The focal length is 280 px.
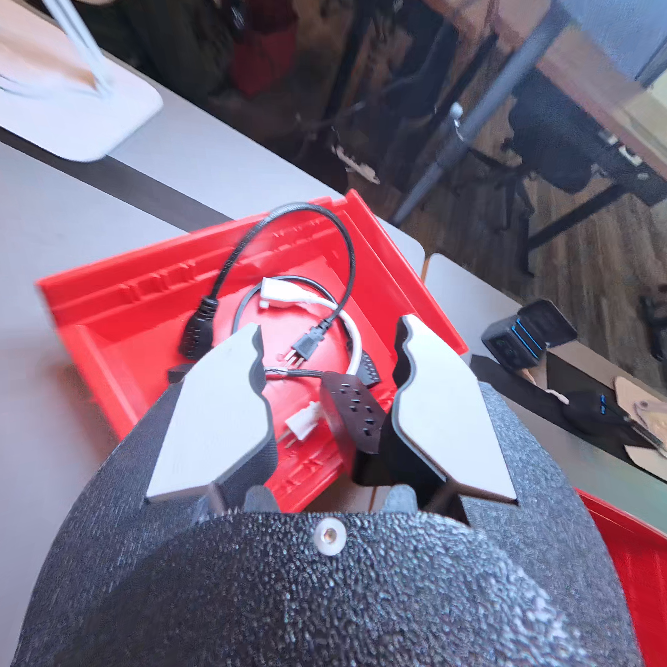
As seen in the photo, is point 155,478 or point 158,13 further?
point 158,13

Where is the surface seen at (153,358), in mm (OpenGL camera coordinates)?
(-176, -24, -273)

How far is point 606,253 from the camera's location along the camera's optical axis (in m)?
2.361

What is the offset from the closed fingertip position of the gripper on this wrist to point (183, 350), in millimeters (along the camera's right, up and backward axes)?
(-141, -24, -120)

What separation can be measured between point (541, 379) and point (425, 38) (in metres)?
1.355

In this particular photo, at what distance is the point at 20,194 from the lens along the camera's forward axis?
280 millimetres

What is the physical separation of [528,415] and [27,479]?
1.911 feet

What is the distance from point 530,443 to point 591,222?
3.404 metres

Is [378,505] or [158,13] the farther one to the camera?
[158,13]

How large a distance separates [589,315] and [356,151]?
6.268 ft

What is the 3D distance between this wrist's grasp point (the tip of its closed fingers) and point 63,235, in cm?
31.8

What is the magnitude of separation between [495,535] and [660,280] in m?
3.948

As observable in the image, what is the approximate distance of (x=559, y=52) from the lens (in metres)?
1.053

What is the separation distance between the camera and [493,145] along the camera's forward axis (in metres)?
2.261

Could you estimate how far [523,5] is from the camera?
1079 mm

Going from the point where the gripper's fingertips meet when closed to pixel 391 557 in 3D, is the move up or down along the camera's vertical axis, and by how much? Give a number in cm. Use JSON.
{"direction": "down", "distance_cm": 4.5}

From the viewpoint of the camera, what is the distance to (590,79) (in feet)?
3.597

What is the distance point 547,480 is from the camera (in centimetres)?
6.1

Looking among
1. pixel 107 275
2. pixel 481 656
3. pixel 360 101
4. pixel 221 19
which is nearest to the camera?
pixel 481 656

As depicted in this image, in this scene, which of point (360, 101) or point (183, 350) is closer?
point (183, 350)

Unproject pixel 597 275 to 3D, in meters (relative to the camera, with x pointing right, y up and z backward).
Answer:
(2.050, 0.449, -2.172)

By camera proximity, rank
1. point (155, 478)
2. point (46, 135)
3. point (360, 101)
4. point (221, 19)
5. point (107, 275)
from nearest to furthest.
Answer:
point (155, 478), point (107, 275), point (46, 135), point (221, 19), point (360, 101)

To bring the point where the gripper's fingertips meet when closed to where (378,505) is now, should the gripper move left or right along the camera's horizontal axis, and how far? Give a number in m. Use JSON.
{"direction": "right", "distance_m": 0.049}

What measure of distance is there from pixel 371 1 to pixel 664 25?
987 millimetres

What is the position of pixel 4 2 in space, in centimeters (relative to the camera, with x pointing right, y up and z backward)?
(-39.4, 39.6, -33.5)

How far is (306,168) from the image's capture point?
1.334 meters

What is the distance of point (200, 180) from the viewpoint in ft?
1.183
